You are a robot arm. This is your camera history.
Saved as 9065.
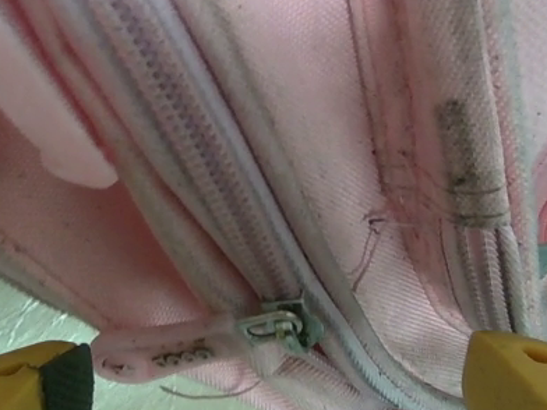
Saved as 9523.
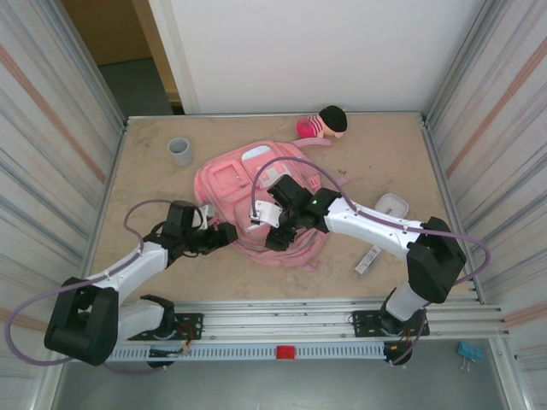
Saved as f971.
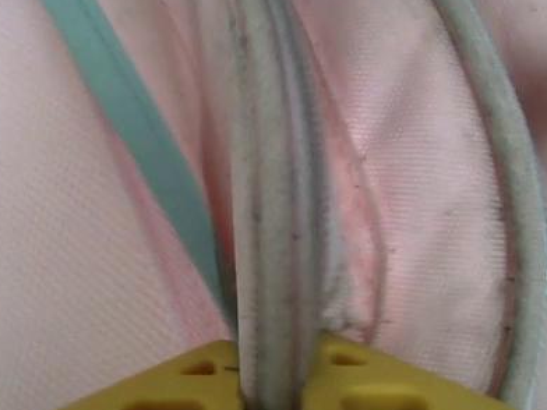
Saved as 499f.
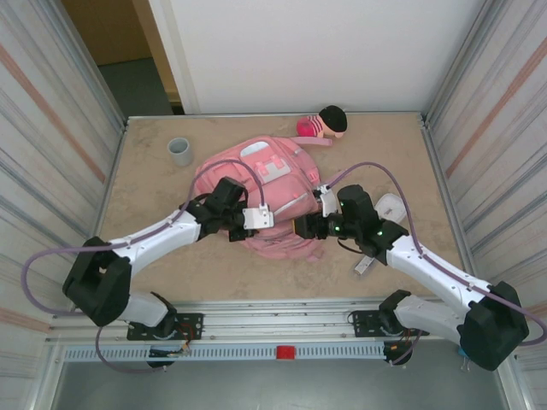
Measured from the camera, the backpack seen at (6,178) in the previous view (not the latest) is 13.5 cm away.
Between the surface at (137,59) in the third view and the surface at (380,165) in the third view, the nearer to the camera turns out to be the surface at (380,165) in the third view.
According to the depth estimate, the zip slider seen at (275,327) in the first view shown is 9.0 cm from the camera.
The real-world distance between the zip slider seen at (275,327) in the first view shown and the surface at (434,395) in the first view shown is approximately 4.7 cm.
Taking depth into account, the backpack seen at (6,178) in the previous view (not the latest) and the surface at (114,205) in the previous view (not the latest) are 3.3 cm apart.
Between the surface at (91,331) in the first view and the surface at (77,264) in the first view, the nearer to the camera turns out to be the surface at (77,264) in the first view.
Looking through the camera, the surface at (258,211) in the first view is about 8.2 cm away.
